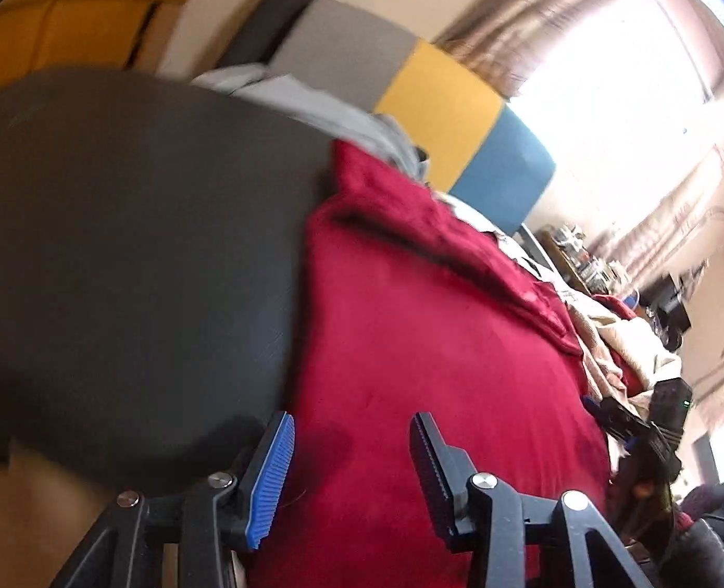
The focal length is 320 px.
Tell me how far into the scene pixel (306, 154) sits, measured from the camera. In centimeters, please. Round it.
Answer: Looks like 40 cm.
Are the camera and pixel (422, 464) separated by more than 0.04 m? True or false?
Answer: True.
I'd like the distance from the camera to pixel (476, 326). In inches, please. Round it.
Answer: That's 11 in.
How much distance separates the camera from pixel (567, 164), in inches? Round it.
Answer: Roughly 53 in.
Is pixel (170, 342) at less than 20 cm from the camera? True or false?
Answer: True.
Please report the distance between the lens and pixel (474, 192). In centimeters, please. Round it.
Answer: It's about 112 cm away.
